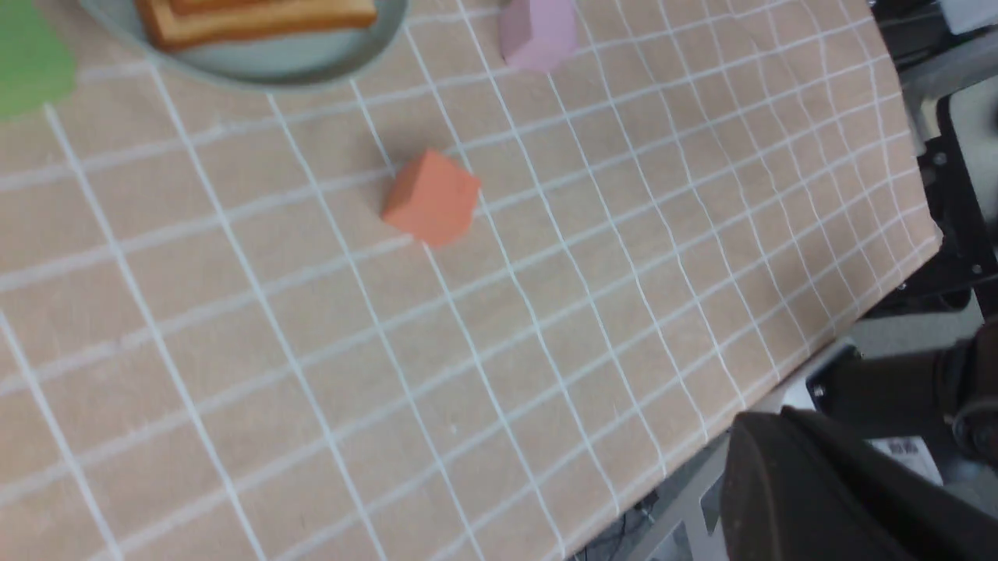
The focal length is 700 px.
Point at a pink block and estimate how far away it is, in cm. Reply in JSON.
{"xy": [528, 51], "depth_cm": 46.5}
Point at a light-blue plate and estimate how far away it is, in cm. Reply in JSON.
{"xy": [306, 61], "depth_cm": 37.5}
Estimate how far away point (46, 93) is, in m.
0.29
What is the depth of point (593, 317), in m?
0.46
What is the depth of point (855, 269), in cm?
67.3
